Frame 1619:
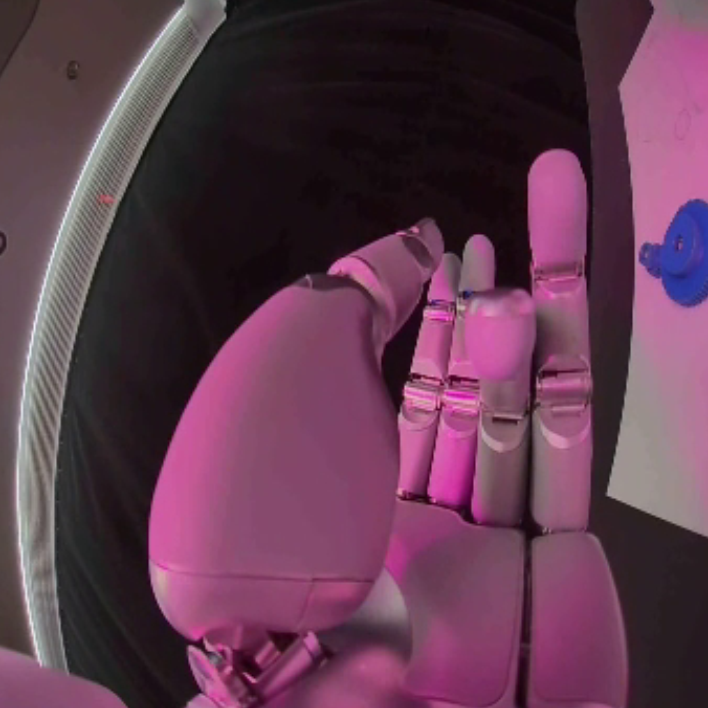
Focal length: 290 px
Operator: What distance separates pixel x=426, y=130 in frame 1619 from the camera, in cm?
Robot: ~58 cm
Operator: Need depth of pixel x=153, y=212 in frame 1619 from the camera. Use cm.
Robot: ~82 cm
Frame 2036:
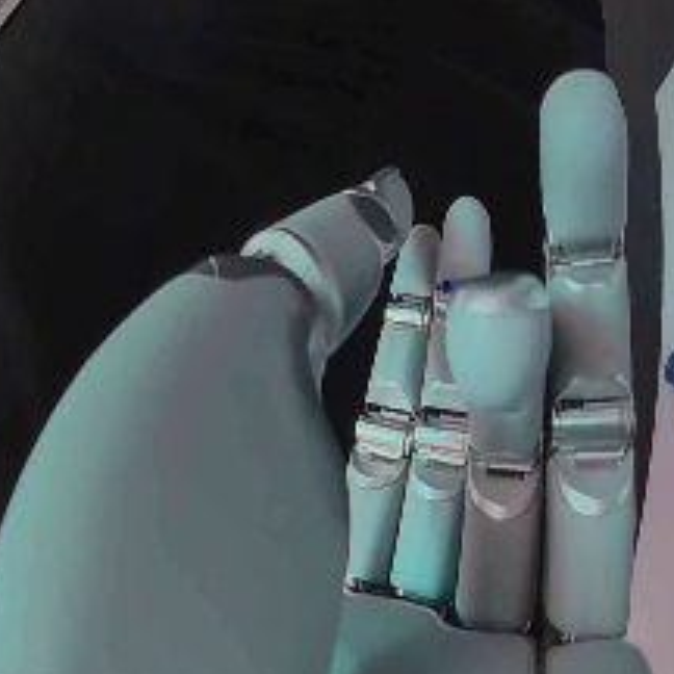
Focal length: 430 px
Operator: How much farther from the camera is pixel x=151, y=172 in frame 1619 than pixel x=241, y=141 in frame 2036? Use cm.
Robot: 18 cm
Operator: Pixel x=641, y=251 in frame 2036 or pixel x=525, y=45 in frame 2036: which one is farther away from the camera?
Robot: pixel x=525, y=45 in frame 2036
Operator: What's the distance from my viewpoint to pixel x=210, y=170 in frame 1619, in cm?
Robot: ~76 cm
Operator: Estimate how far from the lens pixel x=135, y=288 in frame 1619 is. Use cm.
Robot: ~80 cm
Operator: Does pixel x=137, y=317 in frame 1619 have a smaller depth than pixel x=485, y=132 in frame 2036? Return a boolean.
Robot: false
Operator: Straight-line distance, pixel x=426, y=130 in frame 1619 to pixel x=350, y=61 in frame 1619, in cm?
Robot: ~34 cm
